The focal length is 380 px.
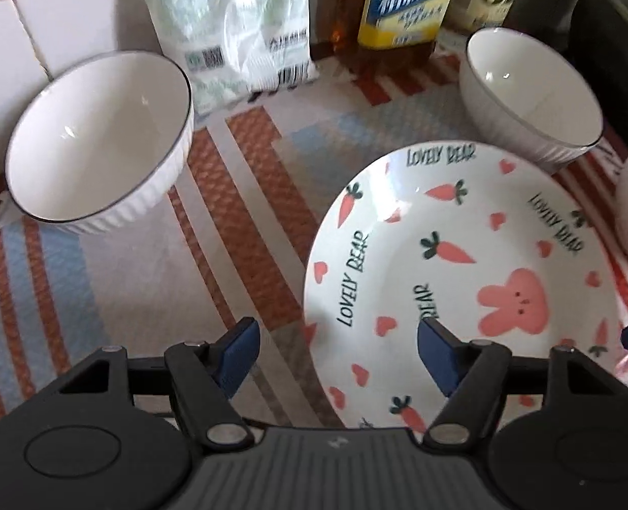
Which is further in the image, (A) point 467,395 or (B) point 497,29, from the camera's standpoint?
(B) point 497,29

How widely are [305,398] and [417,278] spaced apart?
0.092m

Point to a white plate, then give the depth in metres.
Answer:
(459, 247), 0.218 metres

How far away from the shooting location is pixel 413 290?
21.0 cm

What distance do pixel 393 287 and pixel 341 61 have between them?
195 millimetres

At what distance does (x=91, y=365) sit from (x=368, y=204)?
0.160 metres

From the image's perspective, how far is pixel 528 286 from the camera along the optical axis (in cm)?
20.7

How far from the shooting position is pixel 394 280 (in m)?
0.210

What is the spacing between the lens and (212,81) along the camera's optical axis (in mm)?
227

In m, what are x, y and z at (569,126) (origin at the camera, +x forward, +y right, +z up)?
(0.215, 0.182, 0.091)

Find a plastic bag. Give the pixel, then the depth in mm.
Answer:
(229, 8), 202 mm

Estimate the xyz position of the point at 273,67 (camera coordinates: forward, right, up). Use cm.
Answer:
(24.3, -3.0, 13.1)

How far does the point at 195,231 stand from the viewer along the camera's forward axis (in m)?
0.231

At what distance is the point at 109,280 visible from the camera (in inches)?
8.49

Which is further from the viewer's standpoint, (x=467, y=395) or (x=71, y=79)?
(x=71, y=79)

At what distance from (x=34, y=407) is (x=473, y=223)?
0.754ft

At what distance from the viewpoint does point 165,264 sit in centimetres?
22.2

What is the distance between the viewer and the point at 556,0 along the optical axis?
32.6 cm
